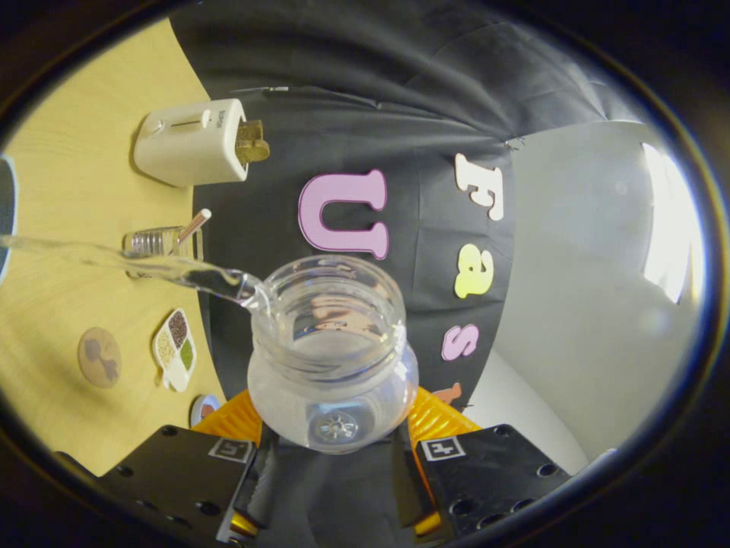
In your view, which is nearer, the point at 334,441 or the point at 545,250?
the point at 334,441

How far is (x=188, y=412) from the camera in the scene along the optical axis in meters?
0.330

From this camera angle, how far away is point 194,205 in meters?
0.628

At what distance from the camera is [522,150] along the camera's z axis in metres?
1.040

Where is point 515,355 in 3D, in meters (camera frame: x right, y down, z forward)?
(1.099, 0.649, 1.469)

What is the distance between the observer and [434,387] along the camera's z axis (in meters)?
0.987

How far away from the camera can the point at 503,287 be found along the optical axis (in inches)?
42.27

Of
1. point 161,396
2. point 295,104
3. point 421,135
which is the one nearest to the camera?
point 161,396

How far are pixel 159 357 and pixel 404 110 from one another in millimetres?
1195

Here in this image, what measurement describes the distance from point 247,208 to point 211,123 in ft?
1.595

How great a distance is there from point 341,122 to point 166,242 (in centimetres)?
80.2

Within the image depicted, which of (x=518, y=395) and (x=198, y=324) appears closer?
(x=198, y=324)

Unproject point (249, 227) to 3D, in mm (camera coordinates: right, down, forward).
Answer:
(-354, -170, 700)

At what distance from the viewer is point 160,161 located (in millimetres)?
234

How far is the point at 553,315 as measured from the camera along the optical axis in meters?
1.162

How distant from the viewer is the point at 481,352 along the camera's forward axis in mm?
1071

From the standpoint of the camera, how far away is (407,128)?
84.5cm

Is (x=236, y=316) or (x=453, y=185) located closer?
(x=236, y=316)

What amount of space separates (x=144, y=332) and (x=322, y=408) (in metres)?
0.372

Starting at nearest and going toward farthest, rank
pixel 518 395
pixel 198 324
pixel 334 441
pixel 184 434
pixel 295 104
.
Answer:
1. pixel 184 434
2. pixel 334 441
3. pixel 198 324
4. pixel 295 104
5. pixel 518 395

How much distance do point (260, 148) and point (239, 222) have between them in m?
0.393

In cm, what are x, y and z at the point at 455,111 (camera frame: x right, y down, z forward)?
(42.2, -82.1, 81.9)

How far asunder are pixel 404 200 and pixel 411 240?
0.547ft
